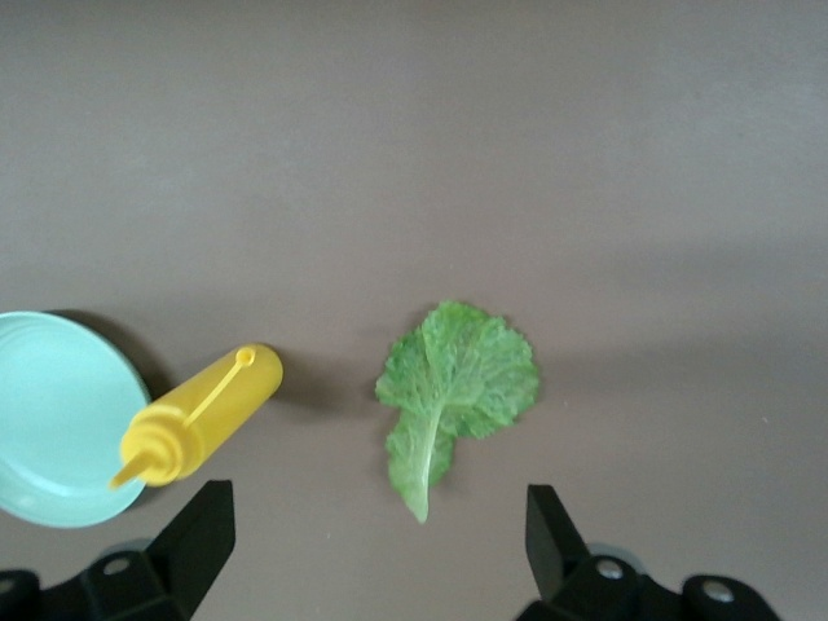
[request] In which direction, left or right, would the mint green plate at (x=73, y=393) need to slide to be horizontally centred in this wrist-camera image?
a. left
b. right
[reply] b. right
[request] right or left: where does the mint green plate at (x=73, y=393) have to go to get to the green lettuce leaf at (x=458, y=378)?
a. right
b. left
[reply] a. right
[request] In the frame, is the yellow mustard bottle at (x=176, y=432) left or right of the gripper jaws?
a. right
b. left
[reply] b. left
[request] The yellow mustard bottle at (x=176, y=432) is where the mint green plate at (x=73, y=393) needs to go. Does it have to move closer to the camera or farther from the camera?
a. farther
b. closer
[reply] b. closer
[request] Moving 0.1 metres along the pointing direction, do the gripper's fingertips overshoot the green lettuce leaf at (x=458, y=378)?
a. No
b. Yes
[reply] a. No
